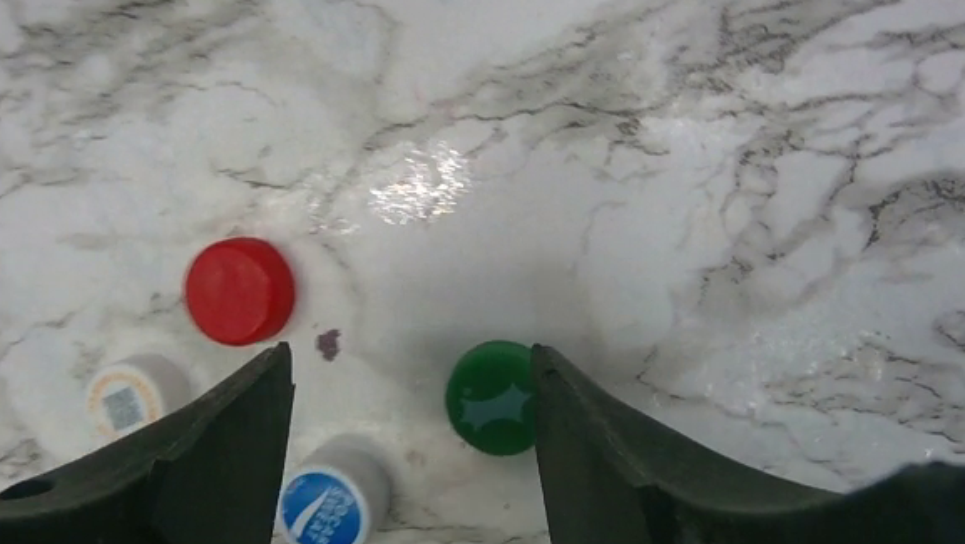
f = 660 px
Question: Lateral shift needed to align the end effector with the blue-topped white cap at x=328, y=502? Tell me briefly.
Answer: Should be 24mm to the left.

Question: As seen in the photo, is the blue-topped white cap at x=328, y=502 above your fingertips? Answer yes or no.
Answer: No.

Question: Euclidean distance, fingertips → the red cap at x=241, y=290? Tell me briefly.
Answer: About 66mm straight-line.

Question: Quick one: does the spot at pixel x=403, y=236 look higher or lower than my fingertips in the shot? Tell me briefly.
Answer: The spot at pixel x=403, y=236 is higher in the shot.

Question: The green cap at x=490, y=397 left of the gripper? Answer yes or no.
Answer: no

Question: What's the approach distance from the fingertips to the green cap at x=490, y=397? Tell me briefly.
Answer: Looks like 7mm.

